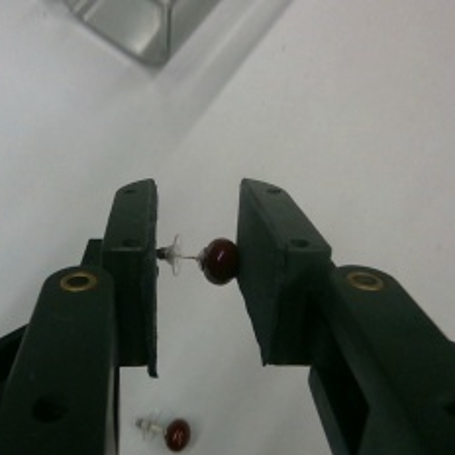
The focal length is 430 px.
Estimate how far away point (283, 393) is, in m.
0.162
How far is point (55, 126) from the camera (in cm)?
18.4
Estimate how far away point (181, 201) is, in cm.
17.7
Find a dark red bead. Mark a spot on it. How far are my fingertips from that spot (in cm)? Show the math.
Where the fingertips would meet: pixel (206, 243), depth ≈ 11.2 cm
Dark red bead: pixel (218, 255), depth ≈ 10.8 cm
Forward = object depth - fingertip depth = 10.8 - 11.2 = -0.4 cm
Right of the fingertips ≈ 0.3 cm
Down from the fingertips ≈ 0.3 cm
Straight-line distance = sqrt(forward^2 + right^2 + down^2) = sqrt((-0.4)^2 + 0.3^2 + 0.3^2) = 0.6 cm
